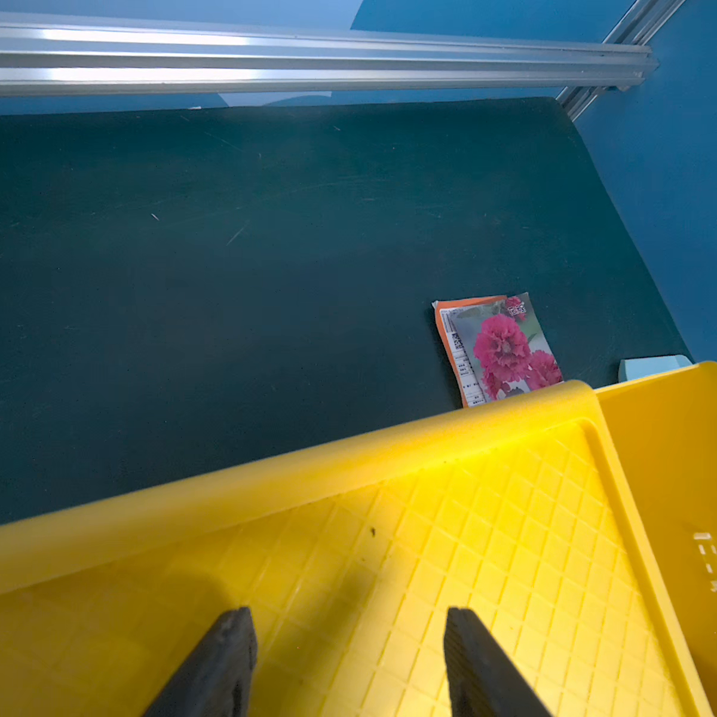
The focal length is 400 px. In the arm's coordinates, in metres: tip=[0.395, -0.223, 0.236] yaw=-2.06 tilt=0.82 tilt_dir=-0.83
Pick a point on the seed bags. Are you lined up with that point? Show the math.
Seed bags: pixel (505, 348)
Where the gripper would land if lowered vertically: (327, 591)
Gap right in the picture ≈ 0.252 m
Gap up in the picture ≈ 0.168 m
Picture right, in the arm's axes = (cos(yaw), sin(yaw)) = (cos(-2.06), sin(-2.06)) = (-0.470, -0.883)
Picture up, in the arm's axes = (-sin(yaw), cos(yaw)) = (0.883, -0.470)
Move = gap right × picture right + gap up × picture up = 0.252 × (-0.470, -0.883) + 0.168 × (0.883, -0.470) = (0.030, -0.301) m
New position = tip + move = (0.395, -0.223) + (0.030, -0.301) = (0.425, -0.524) m
Length of the move = √(0.030² + (-0.301)²) = 0.302 m
Lined up (within 0.02 m)? 0.302 ≥ 0.02, so no
